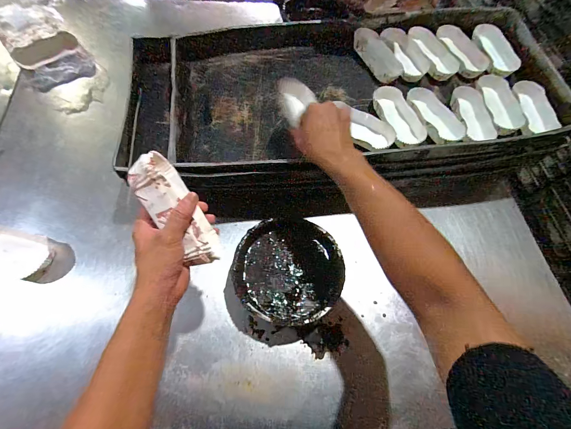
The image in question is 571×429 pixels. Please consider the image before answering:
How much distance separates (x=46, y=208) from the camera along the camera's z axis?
1.987ft

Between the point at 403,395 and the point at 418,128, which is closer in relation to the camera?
the point at 403,395

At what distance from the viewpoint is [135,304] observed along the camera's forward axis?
30.8 cm

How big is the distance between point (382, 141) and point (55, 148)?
74.0 cm

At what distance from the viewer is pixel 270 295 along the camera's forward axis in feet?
1.709

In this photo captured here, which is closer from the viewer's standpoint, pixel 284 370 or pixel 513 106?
pixel 284 370

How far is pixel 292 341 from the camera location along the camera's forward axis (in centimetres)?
52.1

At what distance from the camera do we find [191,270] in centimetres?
55.6

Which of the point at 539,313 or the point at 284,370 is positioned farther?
the point at 539,313

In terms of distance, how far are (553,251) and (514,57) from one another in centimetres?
45.3

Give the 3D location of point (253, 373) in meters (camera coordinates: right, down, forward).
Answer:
(-0.057, 0.278, 0.498)

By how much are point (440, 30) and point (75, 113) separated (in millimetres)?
935

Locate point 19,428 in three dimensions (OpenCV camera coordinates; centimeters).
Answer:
(-42.1, 33.8, 45.1)

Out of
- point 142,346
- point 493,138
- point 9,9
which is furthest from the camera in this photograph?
point 9,9

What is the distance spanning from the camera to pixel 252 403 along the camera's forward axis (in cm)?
48.1

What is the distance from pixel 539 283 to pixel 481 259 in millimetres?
132

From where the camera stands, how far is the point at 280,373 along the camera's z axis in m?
0.500

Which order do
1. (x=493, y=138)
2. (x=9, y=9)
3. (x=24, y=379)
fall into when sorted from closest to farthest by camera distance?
(x=24, y=379) → (x=493, y=138) → (x=9, y=9)

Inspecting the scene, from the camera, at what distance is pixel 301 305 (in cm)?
51.3

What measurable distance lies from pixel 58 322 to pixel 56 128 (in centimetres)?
46.0

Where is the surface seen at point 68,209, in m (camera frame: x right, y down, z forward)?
(-0.462, -0.010, 0.609)

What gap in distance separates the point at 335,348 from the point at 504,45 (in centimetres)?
79.3

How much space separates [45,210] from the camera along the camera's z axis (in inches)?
23.75
